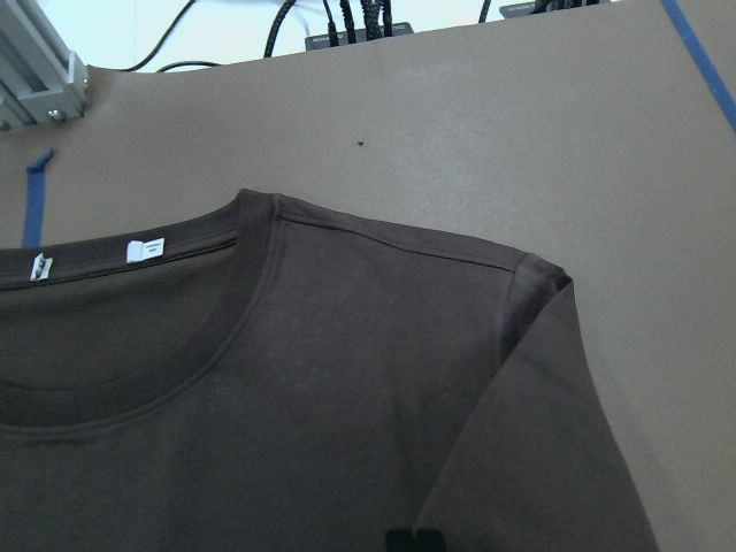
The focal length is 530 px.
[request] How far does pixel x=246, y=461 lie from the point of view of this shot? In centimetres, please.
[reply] 23.7 centimetres
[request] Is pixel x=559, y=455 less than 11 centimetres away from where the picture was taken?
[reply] no
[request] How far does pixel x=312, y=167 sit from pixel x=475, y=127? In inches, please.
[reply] 3.9 inches
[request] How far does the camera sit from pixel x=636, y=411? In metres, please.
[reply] 0.241 metres
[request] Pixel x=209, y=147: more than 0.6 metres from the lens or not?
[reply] no
